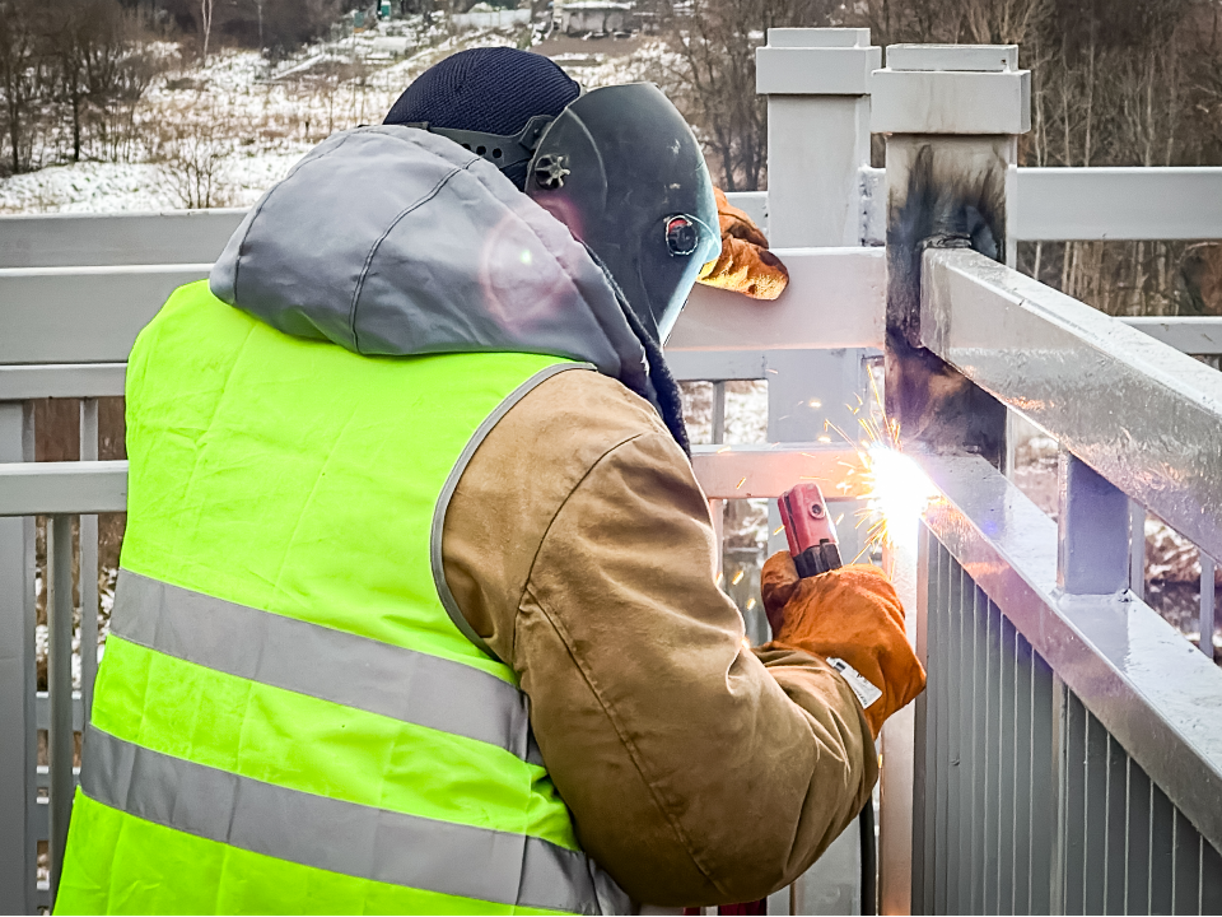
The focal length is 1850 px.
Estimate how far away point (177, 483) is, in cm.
140.8
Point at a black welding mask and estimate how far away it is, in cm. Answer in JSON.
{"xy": [630, 195], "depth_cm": 152.9}
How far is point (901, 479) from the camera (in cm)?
188.6
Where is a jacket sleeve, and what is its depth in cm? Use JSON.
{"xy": [663, 687], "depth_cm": 130.3}
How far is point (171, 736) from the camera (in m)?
1.370
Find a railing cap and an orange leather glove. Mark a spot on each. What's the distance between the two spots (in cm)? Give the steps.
Railing cap: at (951, 91), depth ≈ 182.0 cm
Orange leather glove: at (845, 627), depth ≈ 161.1 cm
Difference across the image ≈ 52.5 cm
Depth difference = 182.0 - 161.1 = 20.9 cm
Straight-line distance = √(difference across the image² + depth difference²) = √(52.5² + 20.9²) = 56.5 cm
